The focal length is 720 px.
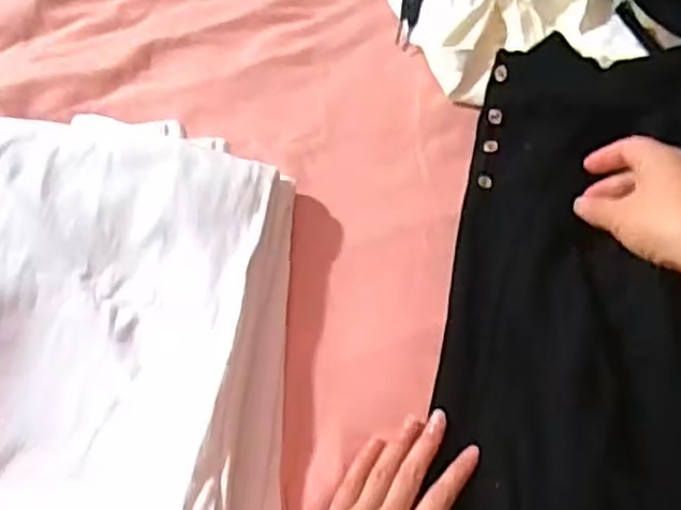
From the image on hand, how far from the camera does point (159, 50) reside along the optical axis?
693mm

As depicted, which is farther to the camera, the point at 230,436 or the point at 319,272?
the point at 319,272

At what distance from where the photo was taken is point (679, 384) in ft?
1.71

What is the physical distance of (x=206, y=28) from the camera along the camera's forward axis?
0.70 m

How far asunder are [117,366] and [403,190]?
0.890 ft

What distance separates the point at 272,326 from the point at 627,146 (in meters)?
0.27

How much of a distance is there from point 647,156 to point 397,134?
24.1cm

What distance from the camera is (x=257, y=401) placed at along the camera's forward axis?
512 millimetres

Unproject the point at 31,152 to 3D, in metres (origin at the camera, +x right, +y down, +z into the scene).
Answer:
(-0.231, -0.074, 0.544)

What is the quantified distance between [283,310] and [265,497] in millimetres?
143

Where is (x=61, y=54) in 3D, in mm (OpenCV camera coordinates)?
(-258, -182, 687)

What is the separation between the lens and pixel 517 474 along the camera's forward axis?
0.49 metres

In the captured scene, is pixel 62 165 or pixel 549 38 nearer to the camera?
pixel 62 165

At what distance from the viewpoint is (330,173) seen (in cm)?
62.1

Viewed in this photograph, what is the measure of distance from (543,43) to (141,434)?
45.7 cm

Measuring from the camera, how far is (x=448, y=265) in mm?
573

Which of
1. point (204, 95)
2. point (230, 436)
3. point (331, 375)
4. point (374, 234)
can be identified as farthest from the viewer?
point (204, 95)

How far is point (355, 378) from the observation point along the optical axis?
21.12 inches

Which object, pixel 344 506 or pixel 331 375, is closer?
pixel 344 506

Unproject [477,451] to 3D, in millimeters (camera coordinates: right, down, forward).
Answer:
(97, 139, 499)

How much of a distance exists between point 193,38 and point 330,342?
13.06 inches

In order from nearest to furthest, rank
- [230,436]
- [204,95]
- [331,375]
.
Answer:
[230,436], [331,375], [204,95]

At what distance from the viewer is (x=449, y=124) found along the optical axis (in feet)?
2.10
